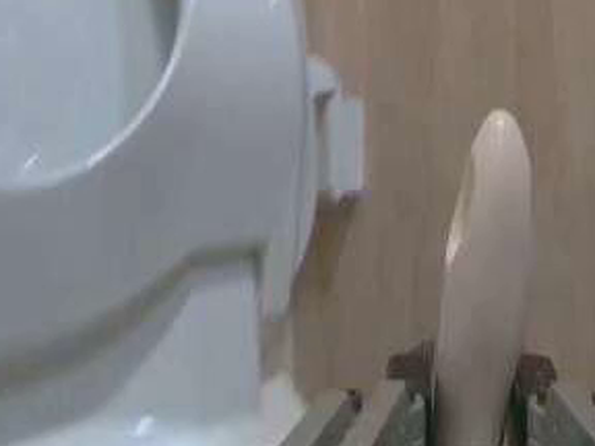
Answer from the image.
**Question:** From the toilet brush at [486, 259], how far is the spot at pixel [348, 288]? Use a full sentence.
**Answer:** distance from the toilet brush at [486, 259] to the spot at pixel [348, 288] is roughly 0.720 m

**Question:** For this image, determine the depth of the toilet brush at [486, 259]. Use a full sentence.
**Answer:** The range from the camera to the toilet brush at [486, 259] is 0.173 m.

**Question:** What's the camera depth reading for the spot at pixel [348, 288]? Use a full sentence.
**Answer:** Measured from the camera, the spot at pixel [348, 288] is 0.891 m away.

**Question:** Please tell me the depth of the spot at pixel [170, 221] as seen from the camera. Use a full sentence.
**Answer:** In camera coordinates, the spot at pixel [170, 221] has a depth of 0.424 m.

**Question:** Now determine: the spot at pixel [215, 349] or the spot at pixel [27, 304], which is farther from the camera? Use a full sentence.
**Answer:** For the spot at pixel [215, 349] versus the spot at pixel [27, 304], the deeper object is the spot at pixel [215, 349].

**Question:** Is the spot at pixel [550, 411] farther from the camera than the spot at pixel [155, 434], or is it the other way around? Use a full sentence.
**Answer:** In this photo, of the spot at pixel [550, 411] and the spot at pixel [155, 434], the more distant one is the spot at pixel [155, 434].

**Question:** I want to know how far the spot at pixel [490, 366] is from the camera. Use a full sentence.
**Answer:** The distance from the camera to the spot at pixel [490, 366] is 0.173 m.

